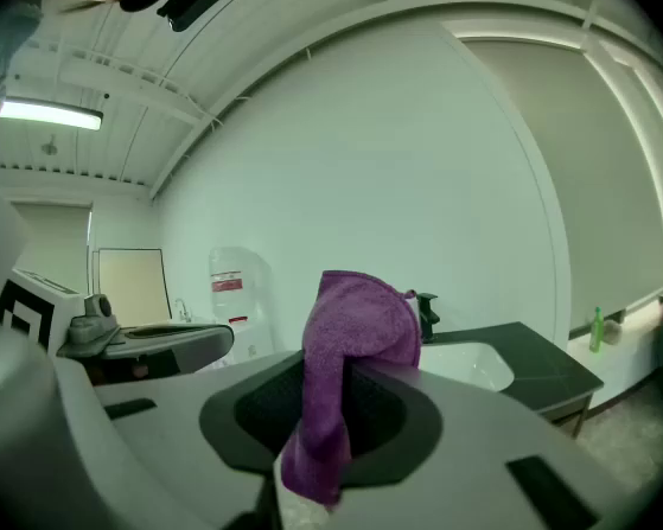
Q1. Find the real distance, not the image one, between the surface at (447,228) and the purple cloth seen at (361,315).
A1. 76.8 cm

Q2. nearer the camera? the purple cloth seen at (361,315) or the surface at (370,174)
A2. The purple cloth seen at (361,315)

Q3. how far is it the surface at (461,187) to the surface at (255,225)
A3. 117.5 cm

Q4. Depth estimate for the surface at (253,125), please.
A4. 115.1 cm

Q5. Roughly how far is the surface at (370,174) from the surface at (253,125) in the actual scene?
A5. 113.0 cm

